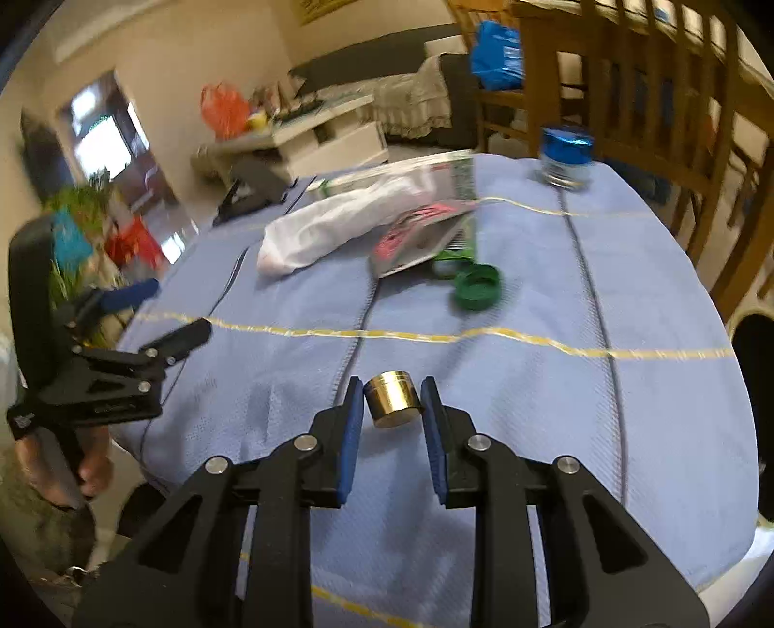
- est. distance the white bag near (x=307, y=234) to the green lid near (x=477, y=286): 15 cm
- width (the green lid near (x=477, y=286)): 3 cm
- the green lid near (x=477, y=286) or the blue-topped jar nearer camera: The green lid
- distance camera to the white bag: 24 cm
